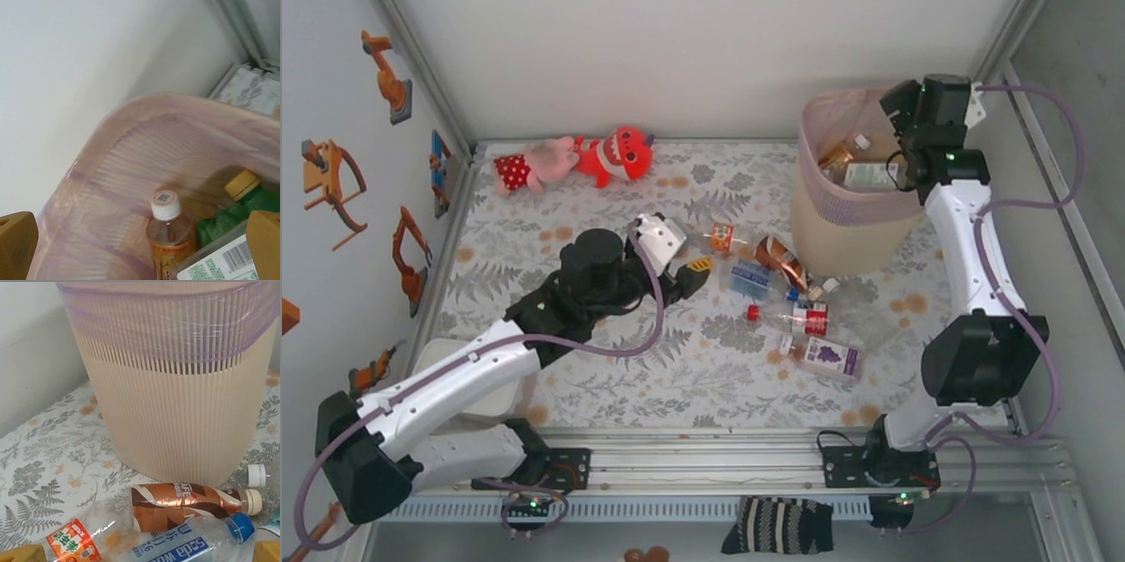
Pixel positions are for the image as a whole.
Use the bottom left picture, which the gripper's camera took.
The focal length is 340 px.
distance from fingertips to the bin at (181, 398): 28.1 cm
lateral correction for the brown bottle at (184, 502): Right
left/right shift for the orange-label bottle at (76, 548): Left by 7.7 cm
